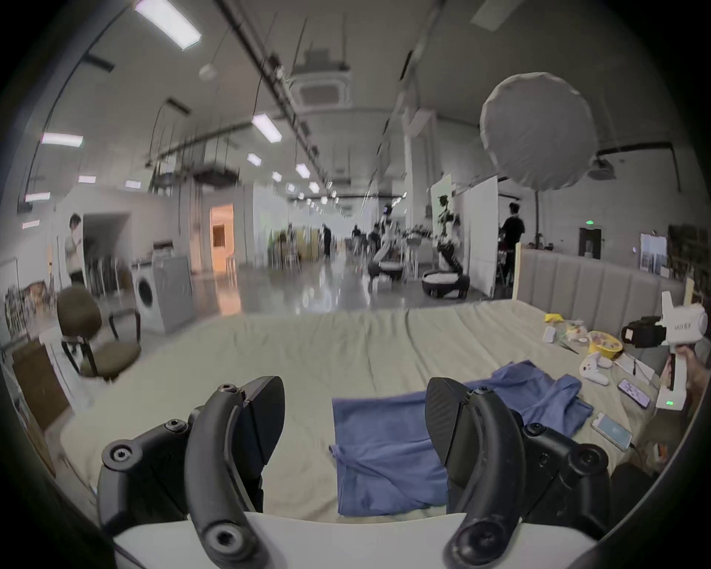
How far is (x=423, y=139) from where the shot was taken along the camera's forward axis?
536.2 centimetres

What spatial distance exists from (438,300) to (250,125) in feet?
17.903

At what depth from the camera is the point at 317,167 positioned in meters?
7.092

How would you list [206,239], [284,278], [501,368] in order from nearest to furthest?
[501,368], [284,278], [206,239]

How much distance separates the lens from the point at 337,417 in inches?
16.48

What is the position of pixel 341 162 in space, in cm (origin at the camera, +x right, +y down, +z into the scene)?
(-57.6, -484.2, 741.9)

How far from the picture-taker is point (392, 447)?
0.334 metres

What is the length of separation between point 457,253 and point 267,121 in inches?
187.05

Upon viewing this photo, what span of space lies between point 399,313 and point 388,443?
2.582 feet

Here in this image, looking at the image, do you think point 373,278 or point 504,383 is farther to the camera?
point 373,278

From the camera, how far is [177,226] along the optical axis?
17.913 ft

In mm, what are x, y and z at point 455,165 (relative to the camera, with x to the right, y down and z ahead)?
(3389, -4091, 5898)

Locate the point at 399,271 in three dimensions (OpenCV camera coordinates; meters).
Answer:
(0.873, -0.278, 4.202)

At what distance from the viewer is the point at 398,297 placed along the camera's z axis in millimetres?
3189

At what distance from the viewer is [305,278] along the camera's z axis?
196.91 inches

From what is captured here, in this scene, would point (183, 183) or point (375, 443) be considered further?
point (183, 183)

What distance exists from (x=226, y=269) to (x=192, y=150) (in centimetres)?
462.5

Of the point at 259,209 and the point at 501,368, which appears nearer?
the point at 501,368

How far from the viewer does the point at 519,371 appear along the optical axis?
471mm

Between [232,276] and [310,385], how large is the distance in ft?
19.883

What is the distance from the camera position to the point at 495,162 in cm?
104.6

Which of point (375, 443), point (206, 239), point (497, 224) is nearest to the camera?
point (375, 443)

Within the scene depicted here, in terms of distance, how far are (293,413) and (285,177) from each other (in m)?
8.220
